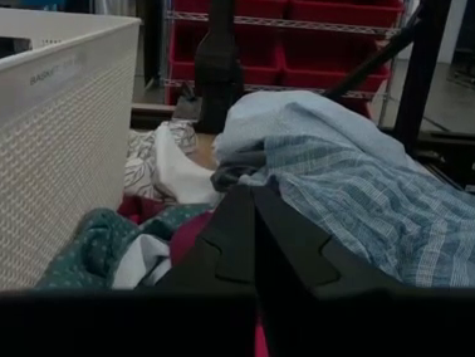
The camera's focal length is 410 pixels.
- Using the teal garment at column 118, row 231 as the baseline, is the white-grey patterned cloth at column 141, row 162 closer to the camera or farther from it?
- farther
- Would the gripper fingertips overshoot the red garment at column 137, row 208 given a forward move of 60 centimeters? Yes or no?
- yes
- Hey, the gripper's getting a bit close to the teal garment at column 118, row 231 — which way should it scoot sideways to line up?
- left
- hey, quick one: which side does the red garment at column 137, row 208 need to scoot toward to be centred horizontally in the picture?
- right
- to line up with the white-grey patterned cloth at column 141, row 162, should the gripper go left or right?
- left
